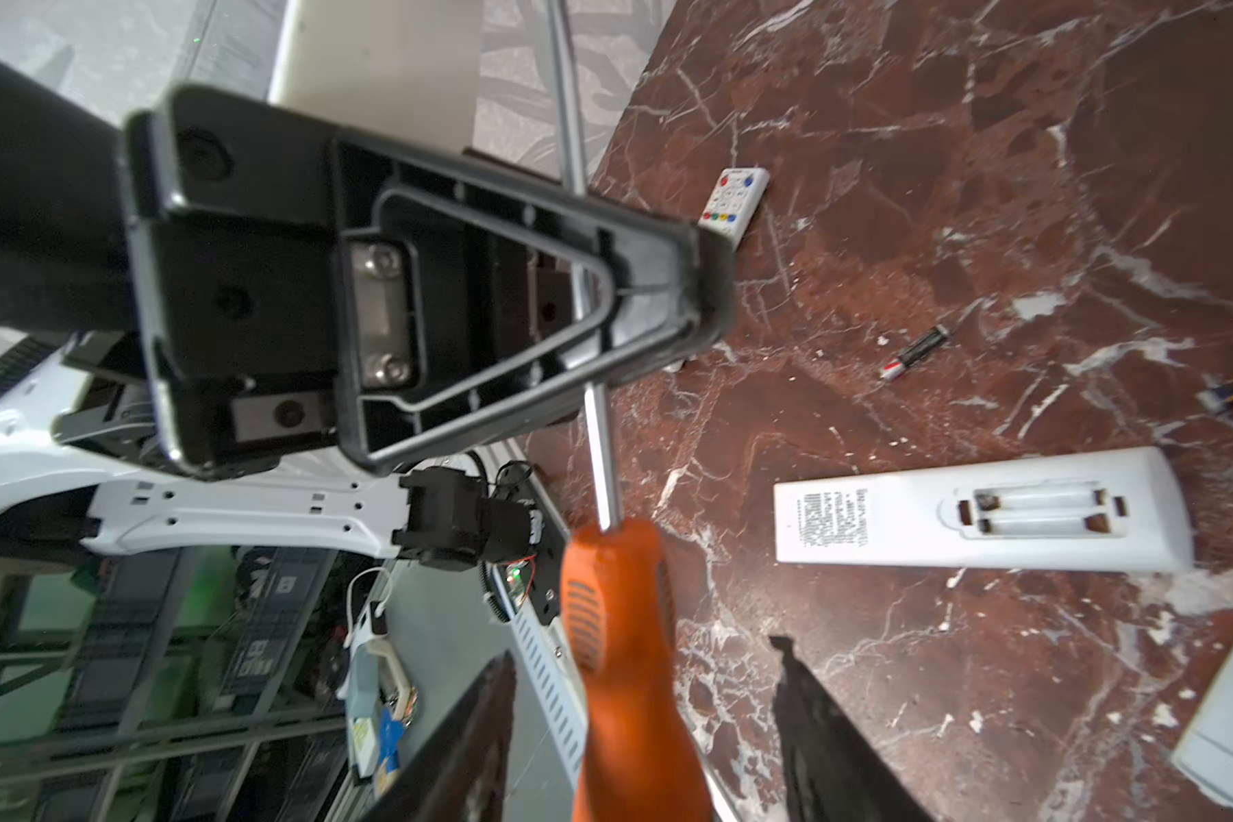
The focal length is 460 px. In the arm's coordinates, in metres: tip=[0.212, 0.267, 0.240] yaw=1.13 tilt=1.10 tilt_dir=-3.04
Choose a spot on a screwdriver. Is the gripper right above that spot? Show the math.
Screwdriver: pixel (638, 780)
Where the gripper would land: (632, 679)
Error right in the picture ≈ 0.005 m
Error up in the picture ≈ -0.014 m
Picture right, in the arm's axes = (cos(yaw), sin(yaw)) = (cos(1.13), sin(1.13)) = (0.427, 0.904)
Picture up, in the arm's axes = (-sin(yaw), cos(yaw)) = (-0.904, 0.427)
Move = error right * picture right + error up * picture up = 0.005 * (0.427, 0.904) + (-0.014) * (-0.904, 0.427) = (0.015, -0.001) m
Goal = tip + move = (0.212, 0.267) + (0.015, -0.001) = (0.227, 0.266) m
Length of the move = sqrt(0.015^2 + (-0.001)^2) = 0.015 m
Lined up (within 0.02 m)? 0.015 < 0.02, so yes
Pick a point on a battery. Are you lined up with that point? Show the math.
Battery: pixel (936, 338)
Where the gripper would land: (632, 679)
Error right in the picture ≈ 0.034 m
Error up in the picture ≈ 0.157 m
Picture right, in the arm's axes = (cos(yaw), sin(yaw)) = (cos(1.13), sin(1.13)) = (0.427, 0.904)
Picture up, in the arm's axes = (-sin(yaw), cos(yaw)) = (-0.904, 0.427)
Move = error right * picture right + error up * picture up = 0.034 * (0.427, 0.904) + 0.157 * (-0.904, 0.427) = (-0.127, 0.098) m
Goal = tip + move = (0.212, 0.267) + (-0.127, 0.098) = (0.085, 0.365) m
Length of the move = sqrt((-0.127)^2 + 0.098^2) = 0.160 m
Lined up (within 0.02 m)? 0.160 >= 0.02, so no
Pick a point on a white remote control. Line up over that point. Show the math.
White remote control: pixel (739, 186)
Where the gripper would land: (632, 679)
Error right in the picture ≈ -0.074 m, ignoring height (the point only appears right of the landing spot because of the viewpoint)
Error up in the picture ≈ 0.343 m
Picture right, in the arm's axes = (cos(yaw), sin(yaw)) = (cos(1.13), sin(1.13)) = (0.427, 0.904)
Picture up, in the arm's axes = (-sin(yaw), cos(yaw)) = (-0.904, 0.427)
Move = error right * picture right + error up * picture up = -0.074 * (0.427, 0.904) + 0.343 * (-0.904, 0.427) = (-0.342, 0.080) m
Goal = tip + move = (0.212, 0.267) + (-0.342, 0.080) = (-0.130, 0.347) m
Length of the move = sqrt((-0.342)^2 + 0.080^2) = 0.351 m
Lined up already (within 0.02 m)? 0.351 >= 0.02, so no
